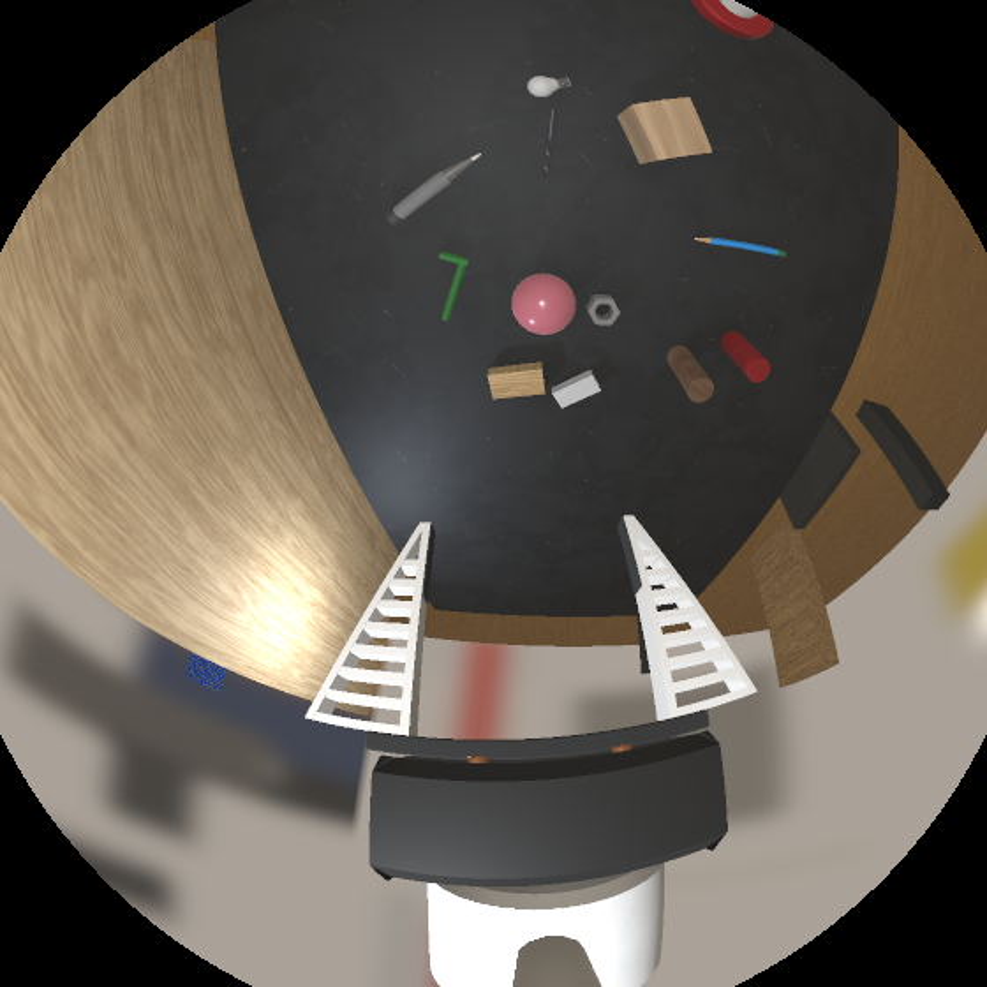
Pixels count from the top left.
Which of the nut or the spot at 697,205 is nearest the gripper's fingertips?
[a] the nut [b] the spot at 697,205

a

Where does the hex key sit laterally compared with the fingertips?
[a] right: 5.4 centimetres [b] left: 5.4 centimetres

b

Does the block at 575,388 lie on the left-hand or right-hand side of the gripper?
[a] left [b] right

b

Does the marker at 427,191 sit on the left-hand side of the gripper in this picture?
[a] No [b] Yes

b

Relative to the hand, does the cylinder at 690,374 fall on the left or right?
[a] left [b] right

b

